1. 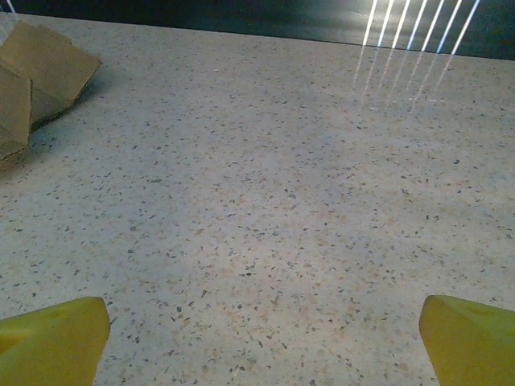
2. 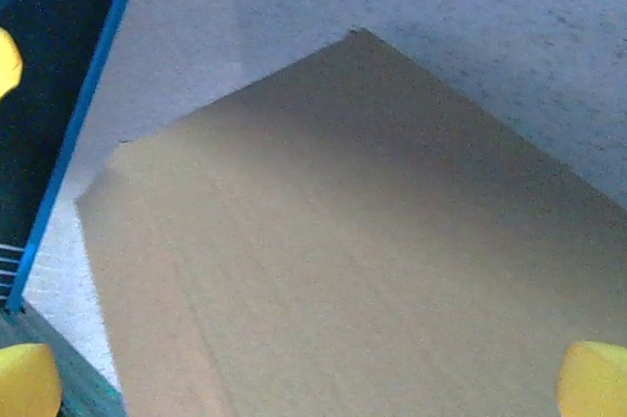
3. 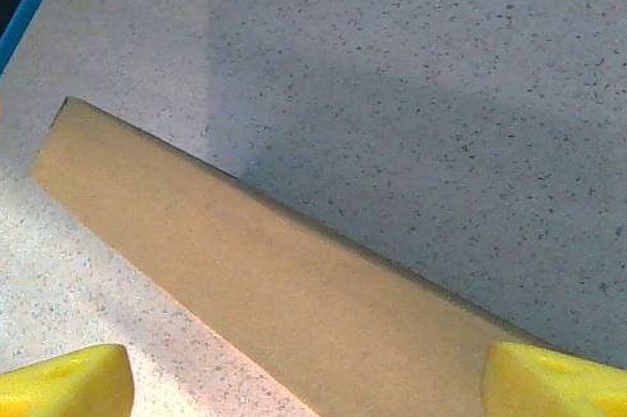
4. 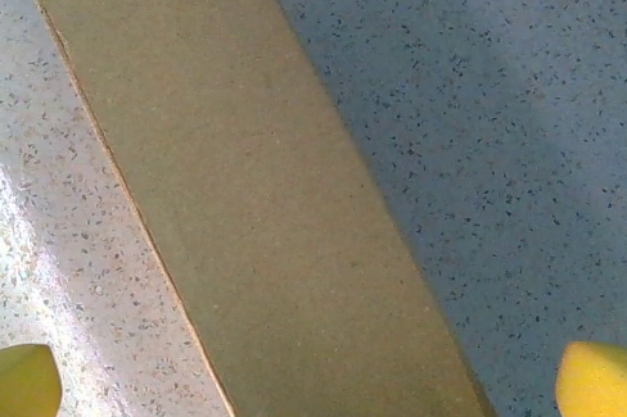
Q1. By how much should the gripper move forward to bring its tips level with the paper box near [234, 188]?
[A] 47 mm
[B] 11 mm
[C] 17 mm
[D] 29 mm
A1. [D]

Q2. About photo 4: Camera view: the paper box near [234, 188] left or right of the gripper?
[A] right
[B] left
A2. [B]

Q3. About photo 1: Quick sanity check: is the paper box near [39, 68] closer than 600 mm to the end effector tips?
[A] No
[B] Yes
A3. [B]

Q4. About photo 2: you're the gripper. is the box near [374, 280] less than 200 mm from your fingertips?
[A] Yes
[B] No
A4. [A]

